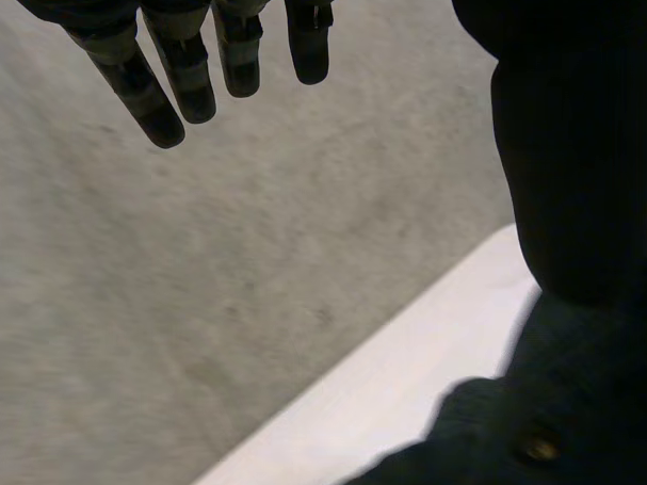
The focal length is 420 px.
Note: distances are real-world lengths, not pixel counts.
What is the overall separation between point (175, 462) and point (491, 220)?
67.2 cm

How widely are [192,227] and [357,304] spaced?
0.271 meters

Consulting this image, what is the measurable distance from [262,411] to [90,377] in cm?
21.4

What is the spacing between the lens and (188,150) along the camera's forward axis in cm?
54.9

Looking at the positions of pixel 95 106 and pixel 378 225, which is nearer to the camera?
pixel 95 106

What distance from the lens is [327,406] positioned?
528 millimetres

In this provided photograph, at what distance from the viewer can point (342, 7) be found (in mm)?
697

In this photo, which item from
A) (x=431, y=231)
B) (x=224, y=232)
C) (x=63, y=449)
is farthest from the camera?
(x=431, y=231)

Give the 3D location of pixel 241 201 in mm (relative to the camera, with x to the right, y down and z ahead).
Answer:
(-113, -56, 575)

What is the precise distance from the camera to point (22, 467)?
42.6 cm

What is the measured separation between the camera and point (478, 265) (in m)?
0.698

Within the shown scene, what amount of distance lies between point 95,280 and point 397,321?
16.67 inches

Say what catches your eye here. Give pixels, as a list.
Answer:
- cloth [582,410]

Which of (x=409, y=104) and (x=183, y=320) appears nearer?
(x=183, y=320)

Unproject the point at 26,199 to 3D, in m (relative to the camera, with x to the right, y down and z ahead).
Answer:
(-0.328, -0.047, 0.457)

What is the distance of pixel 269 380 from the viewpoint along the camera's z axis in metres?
0.562

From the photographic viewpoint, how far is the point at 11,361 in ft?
1.419

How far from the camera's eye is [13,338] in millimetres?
436
